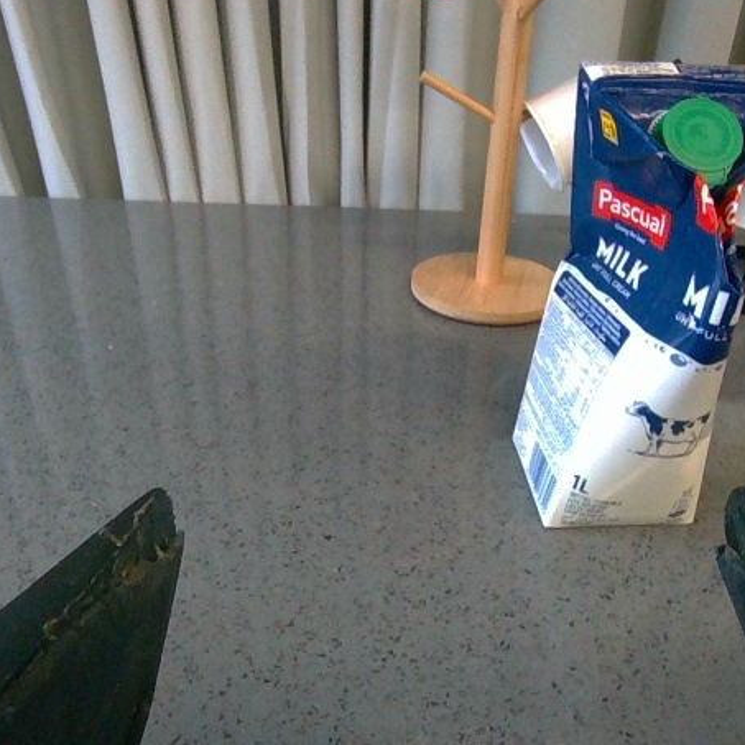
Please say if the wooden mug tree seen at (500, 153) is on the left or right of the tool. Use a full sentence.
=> In this image, the wooden mug tree seen at (500, 153) sits on the gripper's right.
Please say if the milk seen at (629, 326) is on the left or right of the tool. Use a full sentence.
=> In this image, the milk seen at (629, 326) sits on the gripper's right.
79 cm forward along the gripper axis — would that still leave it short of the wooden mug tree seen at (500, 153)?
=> no
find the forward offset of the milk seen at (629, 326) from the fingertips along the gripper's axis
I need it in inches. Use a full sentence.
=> Only counting the approach direction, the milk seen at (629, 326) is forward of the fingertip plane by 6.2 in.
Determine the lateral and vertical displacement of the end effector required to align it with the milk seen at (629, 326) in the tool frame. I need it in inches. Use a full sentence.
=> The alignment correction needed for the milk seen at (629, 326) in the gripper's frame is 3.6 in to the right and 2.0 in down.
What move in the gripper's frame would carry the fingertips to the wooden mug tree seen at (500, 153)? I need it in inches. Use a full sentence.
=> The TCP reaches the wooden mug tree seen at (500, 153) after a tool-frame translation of 3.1 in to the right, 1.5 in down and 16.2 in forward.
